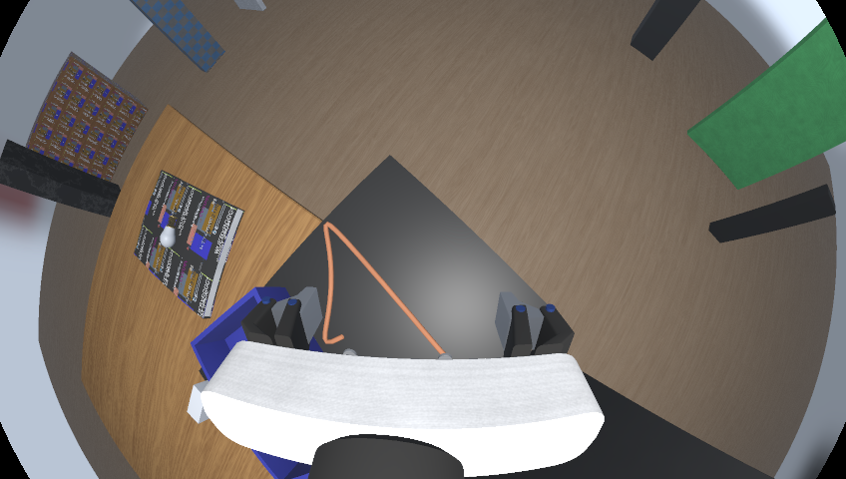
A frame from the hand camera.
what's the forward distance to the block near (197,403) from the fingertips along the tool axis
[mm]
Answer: 30 millimetres from the fingertips.
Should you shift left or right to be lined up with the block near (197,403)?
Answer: Left, as far as I can tell.
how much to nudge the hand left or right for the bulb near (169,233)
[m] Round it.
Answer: Close to 0.37 metres to the left.
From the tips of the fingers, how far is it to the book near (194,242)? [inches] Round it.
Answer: My estimate: 14 inches.
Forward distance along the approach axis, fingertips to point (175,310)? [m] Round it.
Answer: 0.13 metres forward.
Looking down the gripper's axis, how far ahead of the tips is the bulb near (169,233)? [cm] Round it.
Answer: About 16 centimetres.
